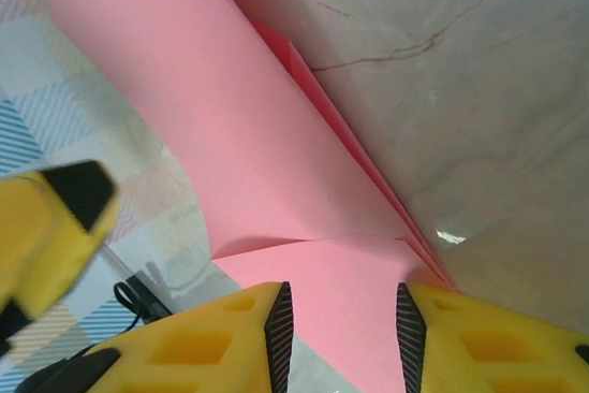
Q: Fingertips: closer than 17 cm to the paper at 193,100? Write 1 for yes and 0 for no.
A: 1
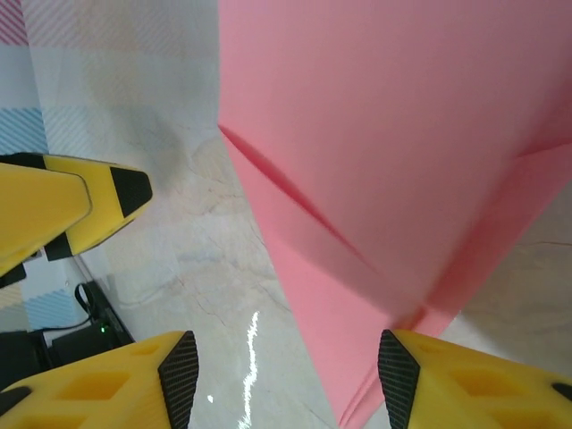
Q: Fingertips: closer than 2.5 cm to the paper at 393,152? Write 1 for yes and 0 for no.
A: 0
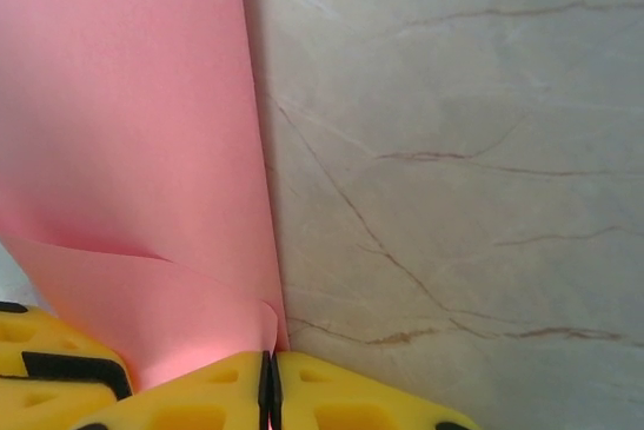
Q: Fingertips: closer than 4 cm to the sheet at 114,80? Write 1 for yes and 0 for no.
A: 0
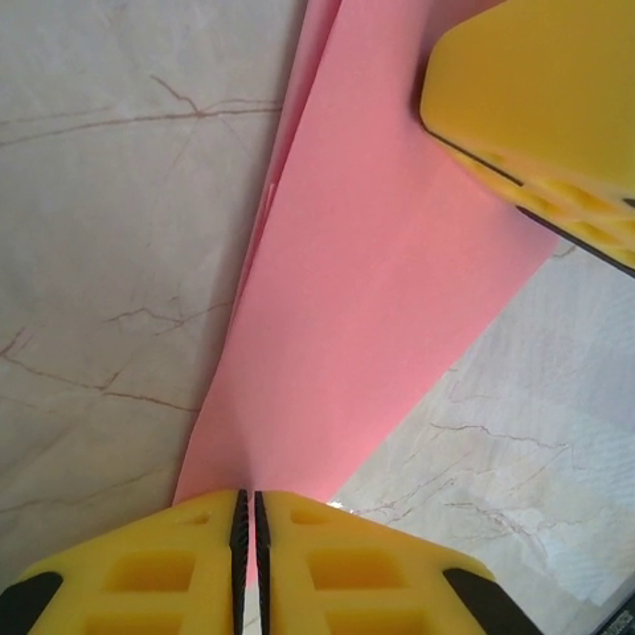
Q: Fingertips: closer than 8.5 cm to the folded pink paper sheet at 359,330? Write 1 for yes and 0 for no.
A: 1
